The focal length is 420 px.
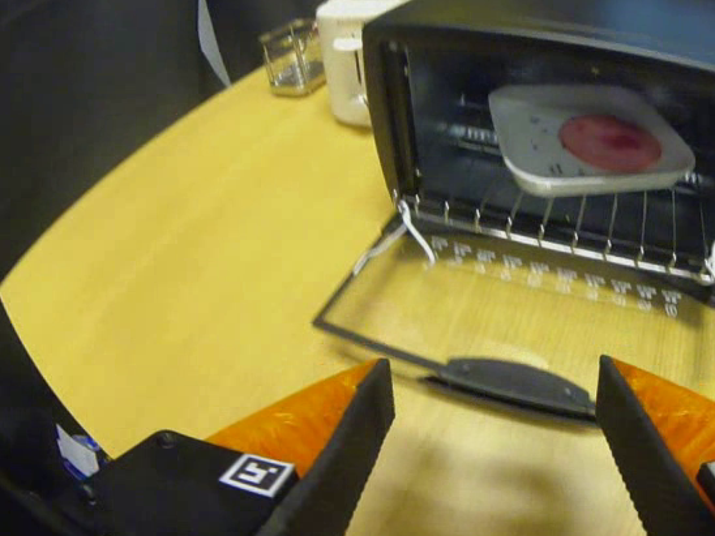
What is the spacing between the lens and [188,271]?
1.135 feet

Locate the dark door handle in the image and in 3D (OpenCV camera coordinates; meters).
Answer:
(510, 384), at (0.071, 0.069, 0.194)

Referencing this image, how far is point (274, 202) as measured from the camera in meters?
0.390

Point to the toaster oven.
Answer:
(628, 136)

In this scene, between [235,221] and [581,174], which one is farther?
[235,221]

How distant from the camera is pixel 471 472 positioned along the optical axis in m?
0.202

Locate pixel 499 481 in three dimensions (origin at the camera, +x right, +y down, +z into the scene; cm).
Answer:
(6.2, 13.9, 19.4)

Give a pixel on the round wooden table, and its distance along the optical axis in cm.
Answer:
(178, 281), 34.0 cm

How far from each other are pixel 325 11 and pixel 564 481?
45.9 centimetres

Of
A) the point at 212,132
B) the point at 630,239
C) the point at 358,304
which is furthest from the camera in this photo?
the point at 212,132

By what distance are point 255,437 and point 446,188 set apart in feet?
0.838

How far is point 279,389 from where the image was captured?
26.3cm

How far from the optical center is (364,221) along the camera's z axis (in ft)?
1.153

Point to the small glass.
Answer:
(294, 59)

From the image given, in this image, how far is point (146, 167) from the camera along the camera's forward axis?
0.496 metres

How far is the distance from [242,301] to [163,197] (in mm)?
210

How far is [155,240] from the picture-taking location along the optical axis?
38.4cm

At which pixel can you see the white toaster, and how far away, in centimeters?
(347,59), 35.7 centimeters

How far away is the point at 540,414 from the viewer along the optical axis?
0.209 metres

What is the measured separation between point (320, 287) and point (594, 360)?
0.196 m

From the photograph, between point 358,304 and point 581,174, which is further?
point 358,304

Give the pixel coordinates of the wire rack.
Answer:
[556,227]

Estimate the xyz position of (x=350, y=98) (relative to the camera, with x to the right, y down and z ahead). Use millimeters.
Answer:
(-16, -195, 402)
